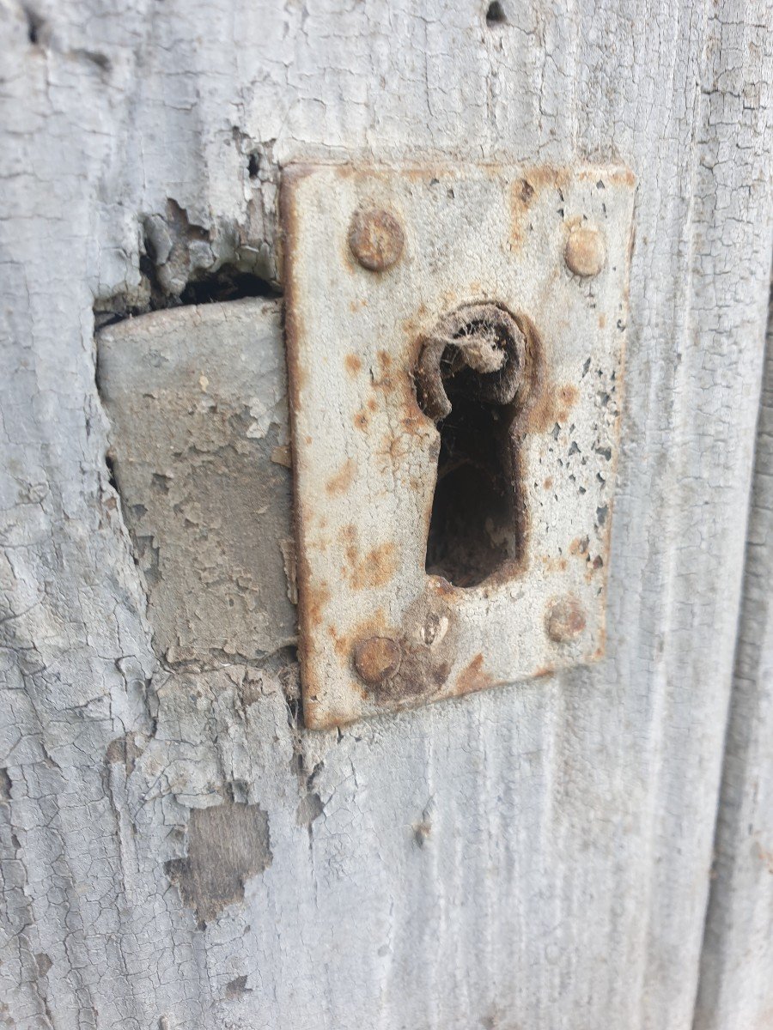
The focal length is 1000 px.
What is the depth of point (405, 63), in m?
0.118
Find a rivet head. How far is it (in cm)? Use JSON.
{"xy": [376, 239], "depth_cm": 11.7}
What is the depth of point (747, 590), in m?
0.162
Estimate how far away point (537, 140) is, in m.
0.126
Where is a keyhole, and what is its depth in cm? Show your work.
Location: (475, 439)
Edge pixels: (471, 586), (477, 304)
Size in the image = sqrt((477 - 471)**2 + (586 - 304)**2) = 282 px
True size ~ 3.8 cm
Depth = focal length * true size / size in the image = 1000 * 3.8 / 282 = 13.5 cm
